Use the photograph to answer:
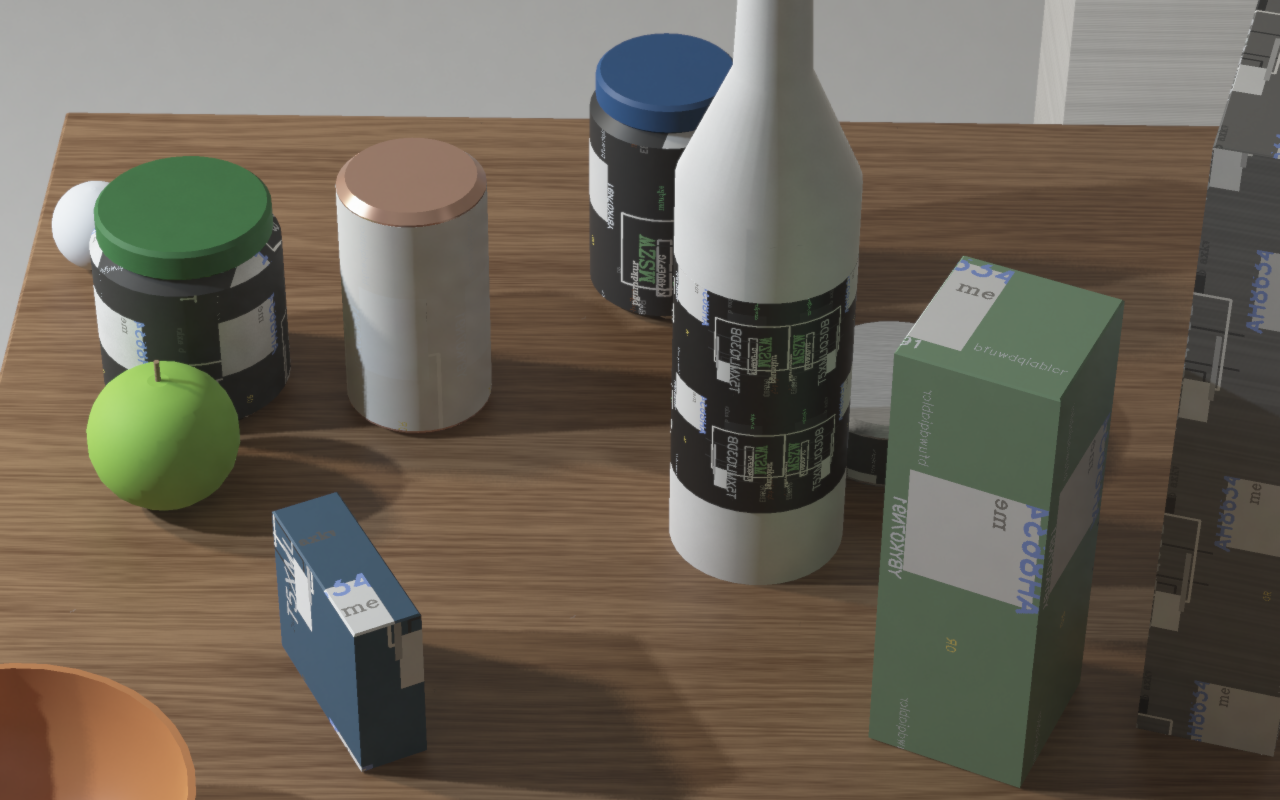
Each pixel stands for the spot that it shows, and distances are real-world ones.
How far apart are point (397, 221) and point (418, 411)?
10.3 centimetres

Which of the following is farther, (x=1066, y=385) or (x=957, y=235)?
(x=957, y=235)

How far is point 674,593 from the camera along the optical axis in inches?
58.15

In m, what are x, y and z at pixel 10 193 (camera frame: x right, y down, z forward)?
(-0.562, -0.185, 3.086)

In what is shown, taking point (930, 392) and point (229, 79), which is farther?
point (229, 79)

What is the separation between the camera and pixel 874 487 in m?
1.534

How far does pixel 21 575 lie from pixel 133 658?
7.5 centimetres

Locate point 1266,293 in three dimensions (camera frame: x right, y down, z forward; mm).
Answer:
(230, -39, 1267)

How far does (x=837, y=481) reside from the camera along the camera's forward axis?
147.1 cm

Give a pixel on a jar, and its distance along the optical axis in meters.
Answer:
(192,276), 1.507 meters

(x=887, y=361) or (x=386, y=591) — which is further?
(x=887, y=361)

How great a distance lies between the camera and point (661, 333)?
1622 mm

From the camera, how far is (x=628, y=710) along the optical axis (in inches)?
55.88

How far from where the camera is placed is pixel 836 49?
3.285 meters

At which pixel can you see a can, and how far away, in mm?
(415,284), 1505 mm

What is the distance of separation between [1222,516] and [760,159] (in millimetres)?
227

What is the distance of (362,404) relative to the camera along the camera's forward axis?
1559mm

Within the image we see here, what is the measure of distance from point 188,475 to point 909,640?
1.082 feet

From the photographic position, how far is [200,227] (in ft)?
4.973
